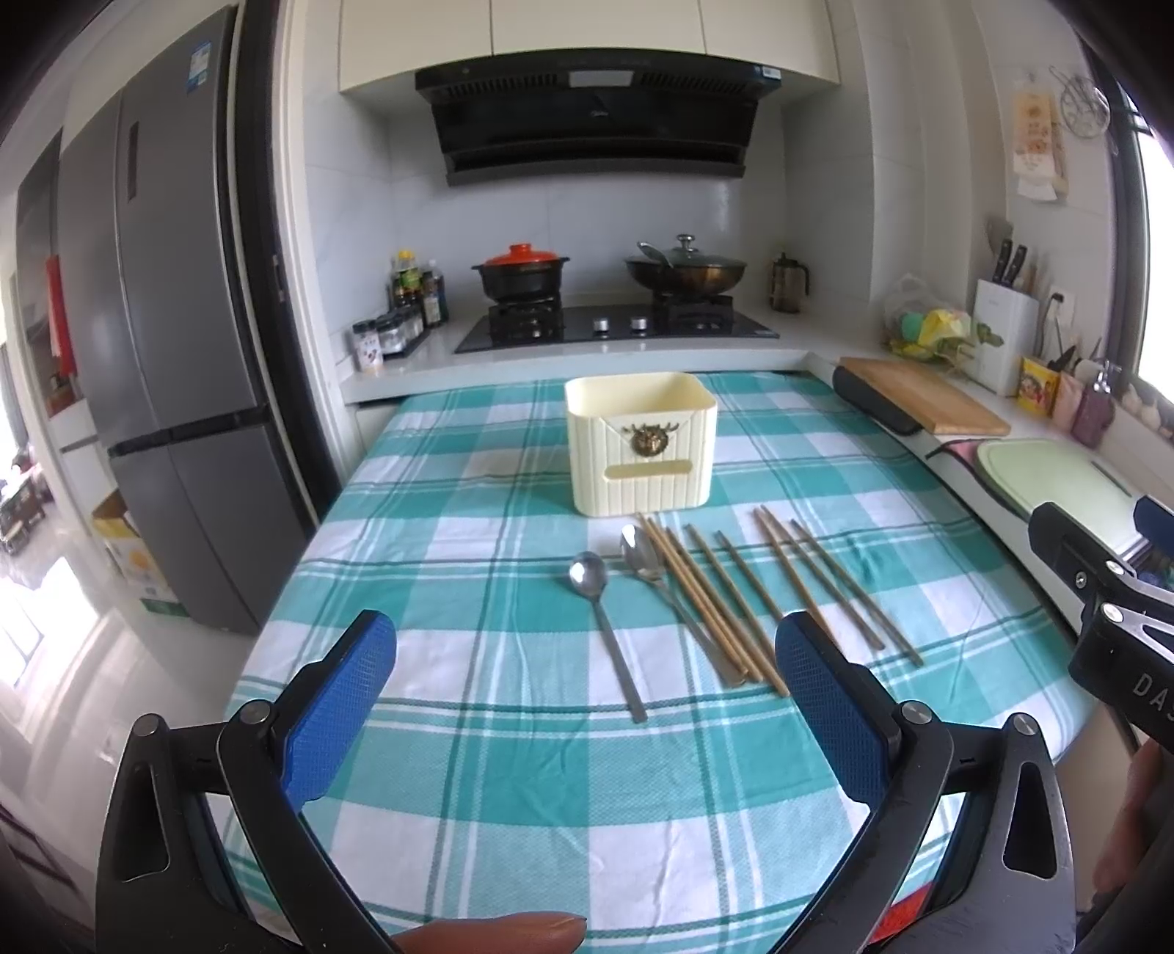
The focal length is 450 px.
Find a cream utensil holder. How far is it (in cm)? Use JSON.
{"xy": [642, 435], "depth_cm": 46.0}
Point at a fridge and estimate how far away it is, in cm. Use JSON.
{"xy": [242, 459], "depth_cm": 86.9}
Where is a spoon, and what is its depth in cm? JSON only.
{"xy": [642, 558], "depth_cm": 43.1}
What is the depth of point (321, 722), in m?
0.070
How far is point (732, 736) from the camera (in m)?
0.278
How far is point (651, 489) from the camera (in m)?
0.500
